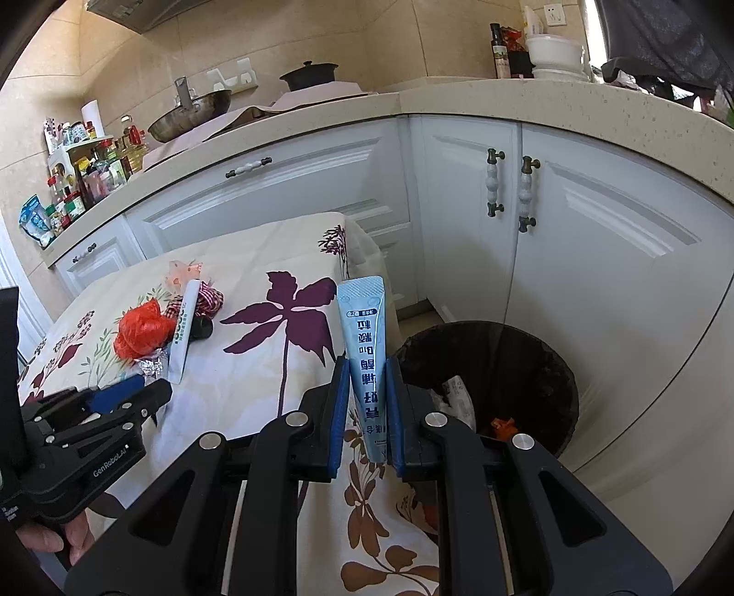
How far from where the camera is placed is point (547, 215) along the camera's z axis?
1.124 feet

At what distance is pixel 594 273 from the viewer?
0.935 feet

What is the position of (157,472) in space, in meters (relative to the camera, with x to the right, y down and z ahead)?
(-0.146, 0.123, 0.125)

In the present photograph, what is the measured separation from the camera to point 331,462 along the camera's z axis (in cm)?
6.6

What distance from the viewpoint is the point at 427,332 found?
0.434 meters

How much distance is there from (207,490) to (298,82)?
102.2 cm

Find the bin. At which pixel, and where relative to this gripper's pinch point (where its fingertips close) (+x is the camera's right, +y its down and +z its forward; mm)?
(550, 366), offset (270, 70, 219)

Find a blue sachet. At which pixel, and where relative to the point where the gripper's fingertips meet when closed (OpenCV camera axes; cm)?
(364, 339), offset (-0.3, -1.7, -0.2)

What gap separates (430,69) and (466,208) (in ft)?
1.572

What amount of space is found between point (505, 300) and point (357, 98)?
574 millimetres

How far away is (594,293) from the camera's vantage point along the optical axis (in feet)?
0.961

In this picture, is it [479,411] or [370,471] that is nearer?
[370,471]

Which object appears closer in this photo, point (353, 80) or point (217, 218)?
point (217, 218)

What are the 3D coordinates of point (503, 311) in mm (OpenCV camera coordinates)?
(285, 34, 550)

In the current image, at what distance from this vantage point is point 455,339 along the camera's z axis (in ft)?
1.462

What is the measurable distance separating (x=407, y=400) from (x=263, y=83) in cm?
129.7

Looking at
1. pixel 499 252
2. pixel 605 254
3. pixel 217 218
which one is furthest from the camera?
pixel 217 218

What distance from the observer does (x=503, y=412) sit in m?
0.426

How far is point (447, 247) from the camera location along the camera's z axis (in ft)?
2.351
